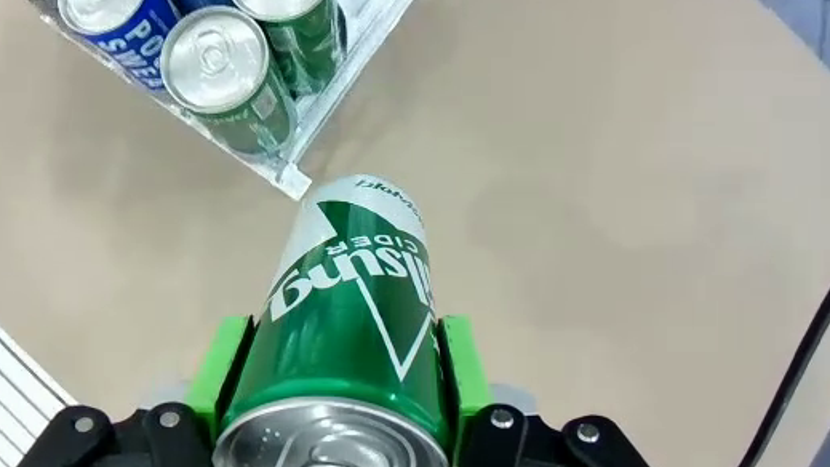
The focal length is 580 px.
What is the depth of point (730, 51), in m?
0.387
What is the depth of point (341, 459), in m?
0.097
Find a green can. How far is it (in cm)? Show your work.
Position in the image: (218, 72)
Edge pixels: (198, 117), (267, 48)
Size in pixels = √((267 - 198)² + (117 - 48)²) = 98 px
True size ≈ 4.5 cm
Depth = focal length × true size / size in pixels = 580 × 4.5 / 98 = 26.6 cm
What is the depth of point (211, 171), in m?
0.399
